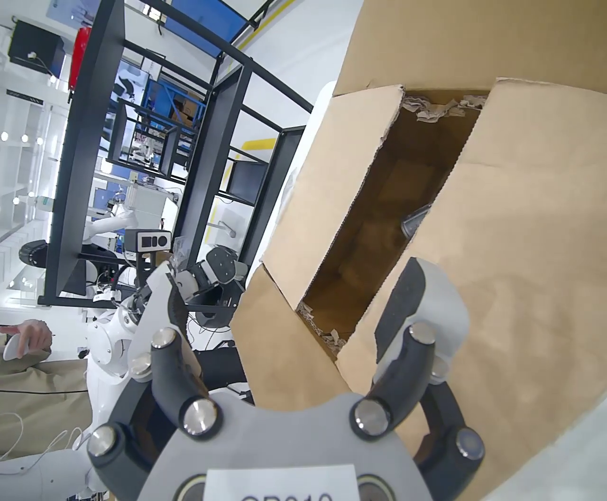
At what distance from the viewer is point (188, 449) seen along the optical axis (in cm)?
5.6

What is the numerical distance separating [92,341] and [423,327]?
1.604 feet

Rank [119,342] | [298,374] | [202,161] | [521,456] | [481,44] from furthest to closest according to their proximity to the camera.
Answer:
[202,161]
[119,342]
[298,374]
[481,44]
[521,456]

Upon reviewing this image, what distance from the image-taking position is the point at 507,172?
12.6 cm

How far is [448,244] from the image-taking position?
5.73 inches

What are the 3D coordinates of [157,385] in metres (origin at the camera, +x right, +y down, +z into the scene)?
(-0.040, 0.039, 0.065)

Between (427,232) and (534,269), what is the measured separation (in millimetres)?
61

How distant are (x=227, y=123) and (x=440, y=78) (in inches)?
24.32

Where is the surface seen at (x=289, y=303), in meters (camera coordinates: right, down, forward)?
(-0.009, 0.063, 0.267)

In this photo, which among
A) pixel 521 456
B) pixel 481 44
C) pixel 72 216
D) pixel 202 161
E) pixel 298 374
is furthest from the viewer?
pixel 202 161

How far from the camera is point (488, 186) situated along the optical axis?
0.436 ft

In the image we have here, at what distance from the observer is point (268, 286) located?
306mm

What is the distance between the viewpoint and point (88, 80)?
464mm

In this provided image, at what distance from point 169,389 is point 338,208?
199 millimetres

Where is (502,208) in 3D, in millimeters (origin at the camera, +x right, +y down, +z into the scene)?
(120, -25, 126)

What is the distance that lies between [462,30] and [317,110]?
0.462 metres

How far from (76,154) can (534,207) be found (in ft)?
2.560

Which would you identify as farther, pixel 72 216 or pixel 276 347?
pixel 72 216

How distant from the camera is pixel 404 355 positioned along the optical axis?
0.066 m

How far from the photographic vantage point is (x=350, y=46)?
9.72 inches

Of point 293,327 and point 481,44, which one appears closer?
point 481,44

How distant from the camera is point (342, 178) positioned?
0.232 meters
